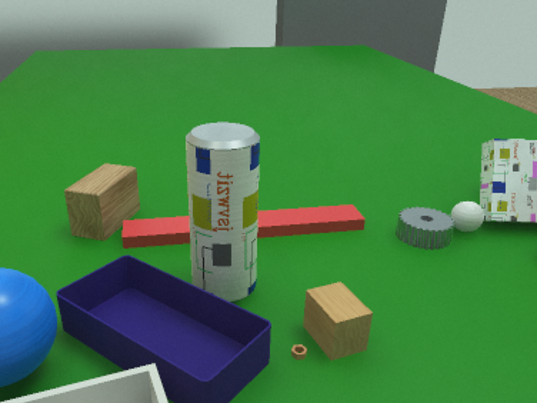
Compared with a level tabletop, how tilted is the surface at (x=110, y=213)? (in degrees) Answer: ~90 degrees.
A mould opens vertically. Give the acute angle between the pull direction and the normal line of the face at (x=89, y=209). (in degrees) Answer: ~90 degrees.
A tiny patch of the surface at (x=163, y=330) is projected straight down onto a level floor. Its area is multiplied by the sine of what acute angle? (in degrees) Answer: ~90 degrees.
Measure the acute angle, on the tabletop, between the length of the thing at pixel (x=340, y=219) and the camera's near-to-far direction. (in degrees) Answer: ~76 degrees.
